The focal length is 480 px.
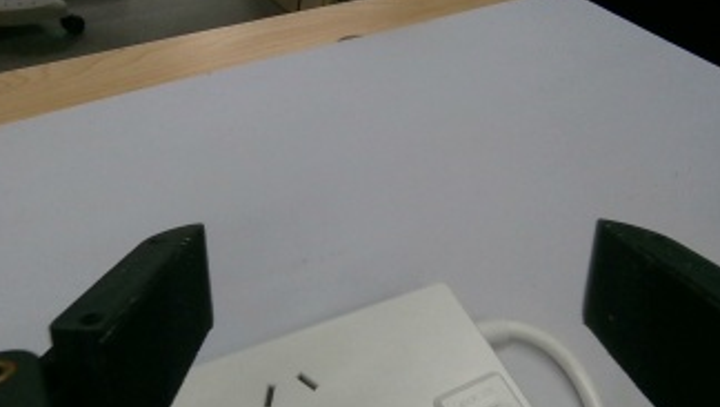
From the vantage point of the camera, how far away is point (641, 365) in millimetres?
85

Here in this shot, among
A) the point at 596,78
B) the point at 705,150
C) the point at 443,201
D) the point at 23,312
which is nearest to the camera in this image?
the point at 23,312

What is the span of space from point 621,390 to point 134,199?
0.245 metres

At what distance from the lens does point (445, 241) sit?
0.251m

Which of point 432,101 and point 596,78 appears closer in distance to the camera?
point 432,101

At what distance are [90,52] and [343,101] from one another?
1.390m

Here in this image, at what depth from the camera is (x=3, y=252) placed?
21.5 centimetres

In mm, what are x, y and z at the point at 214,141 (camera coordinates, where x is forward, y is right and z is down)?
(286, -87, -37)

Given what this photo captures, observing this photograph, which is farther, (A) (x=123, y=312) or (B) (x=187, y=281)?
(B) (x=187, y=281)

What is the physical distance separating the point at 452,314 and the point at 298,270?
7.6 centimetres

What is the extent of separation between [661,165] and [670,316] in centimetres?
28.5

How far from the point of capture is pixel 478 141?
0.315 meters

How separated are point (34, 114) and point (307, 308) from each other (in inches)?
9.47

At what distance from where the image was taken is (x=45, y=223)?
0.753ft

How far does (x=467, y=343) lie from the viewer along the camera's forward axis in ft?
0.597

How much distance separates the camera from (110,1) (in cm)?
164.7

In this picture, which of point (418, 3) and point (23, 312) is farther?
point (418, 3)

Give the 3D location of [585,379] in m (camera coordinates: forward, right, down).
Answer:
(0.196, 0.092, 0.072)

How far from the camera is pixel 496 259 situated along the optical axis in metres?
0.246

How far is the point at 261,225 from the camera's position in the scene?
245mm

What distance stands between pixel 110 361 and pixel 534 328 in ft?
0.605

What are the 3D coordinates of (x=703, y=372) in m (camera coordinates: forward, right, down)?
(0.072, 0.051, 0.025)

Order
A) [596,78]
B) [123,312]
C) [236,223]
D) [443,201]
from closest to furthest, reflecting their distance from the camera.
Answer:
1. [123,312]
2. [236,223]
3. [443,201]
4. [596,78]
